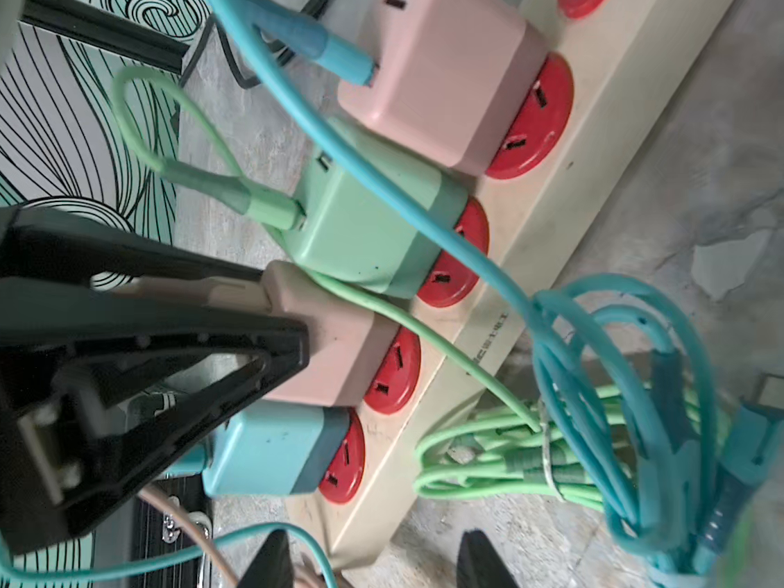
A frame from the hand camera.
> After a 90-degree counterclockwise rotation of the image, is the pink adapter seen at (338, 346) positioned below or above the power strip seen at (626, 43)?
below
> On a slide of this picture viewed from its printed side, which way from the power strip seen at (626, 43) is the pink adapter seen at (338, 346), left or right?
left
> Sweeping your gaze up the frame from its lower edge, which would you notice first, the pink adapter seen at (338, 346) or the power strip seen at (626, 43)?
the pink adapter
